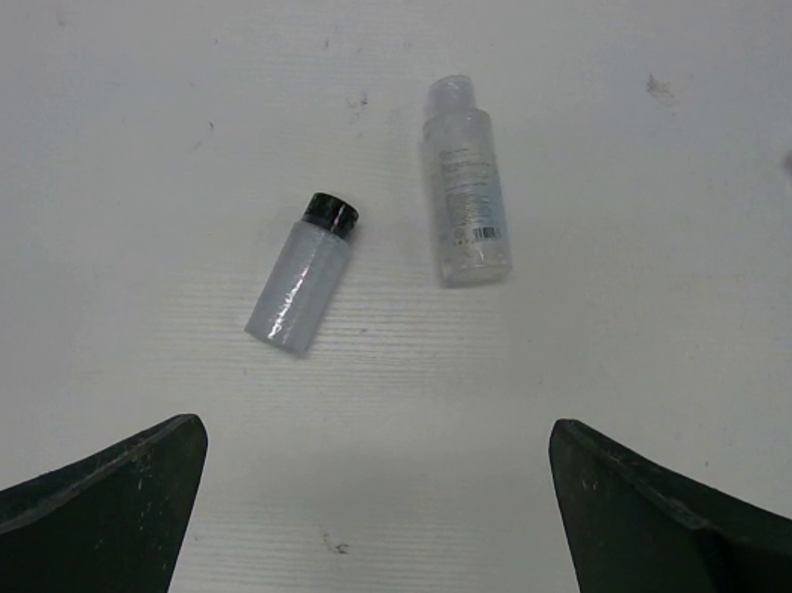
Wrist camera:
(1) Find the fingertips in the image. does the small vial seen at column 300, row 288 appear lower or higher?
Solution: higher
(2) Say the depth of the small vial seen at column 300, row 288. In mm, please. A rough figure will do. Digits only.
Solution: 325
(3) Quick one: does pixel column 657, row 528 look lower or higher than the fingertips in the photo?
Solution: lower
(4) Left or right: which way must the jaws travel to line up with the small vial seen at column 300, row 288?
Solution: left
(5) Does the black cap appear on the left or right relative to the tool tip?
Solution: left
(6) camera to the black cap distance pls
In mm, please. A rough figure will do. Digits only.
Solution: 330
